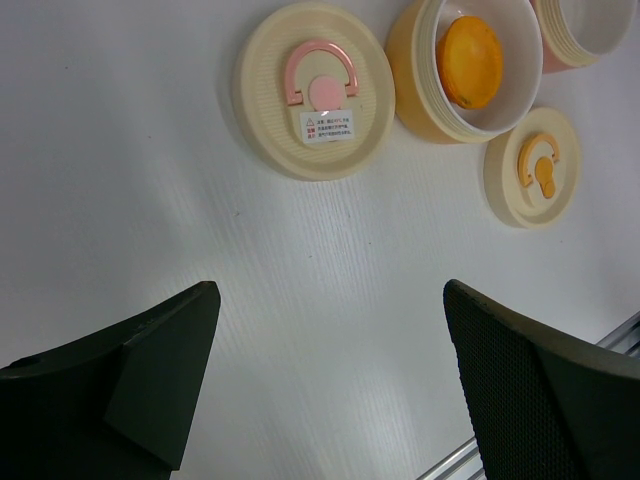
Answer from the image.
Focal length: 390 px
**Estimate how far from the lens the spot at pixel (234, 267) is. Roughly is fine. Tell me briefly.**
The spot at pixel (234, 267) sits 26 centimeters from the camera.

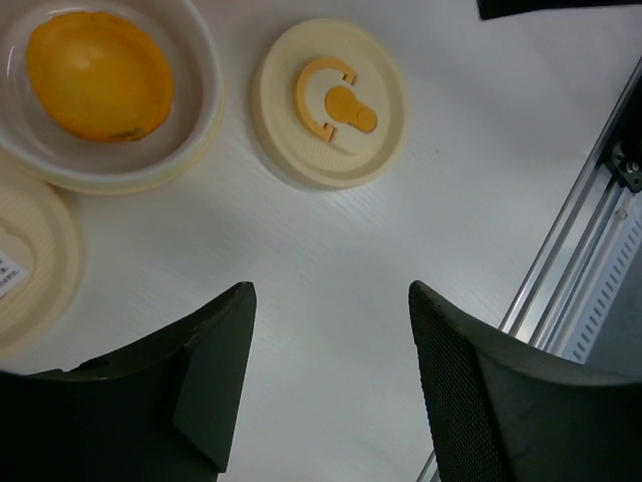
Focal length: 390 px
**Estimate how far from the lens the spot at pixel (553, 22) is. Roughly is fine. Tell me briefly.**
The spot at pixel (553, 22) sits 38 centimeters from the camera.

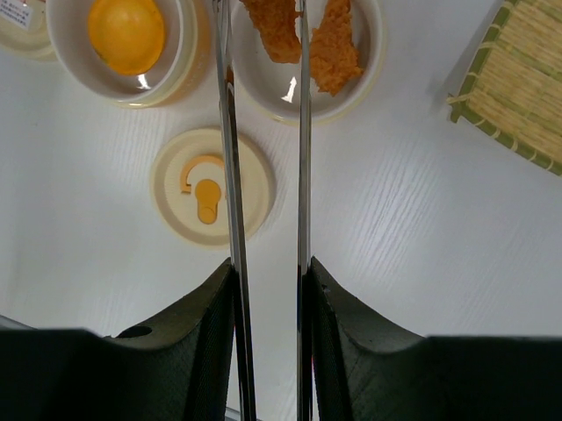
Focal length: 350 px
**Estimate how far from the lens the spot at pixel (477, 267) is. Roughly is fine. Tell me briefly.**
The spot at pixel (477, 267) sits 32 centimeters from the camera.

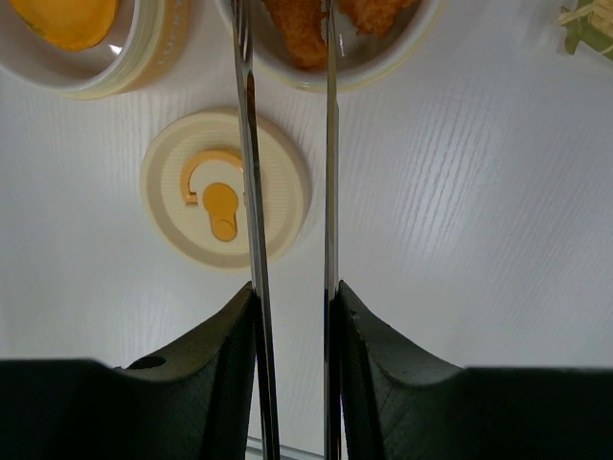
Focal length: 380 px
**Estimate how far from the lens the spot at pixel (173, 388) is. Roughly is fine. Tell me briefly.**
The spot at pixel (173, 388) sits 4 centimeters from the camera.

